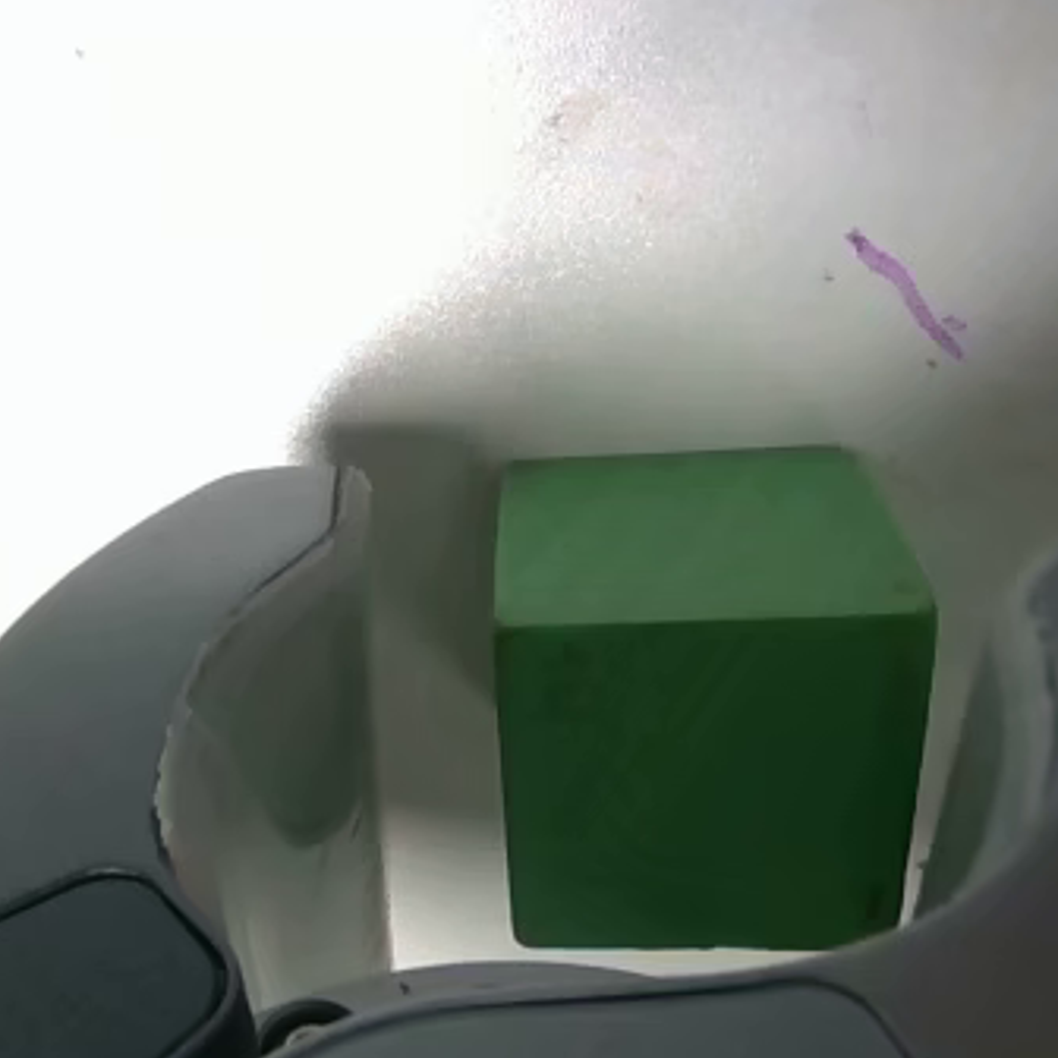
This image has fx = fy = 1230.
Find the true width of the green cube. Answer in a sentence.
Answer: The true width of the green cube is 3.9 cm.
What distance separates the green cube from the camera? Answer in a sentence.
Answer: Measured from the camera, the green cube is 11.5 cm away.
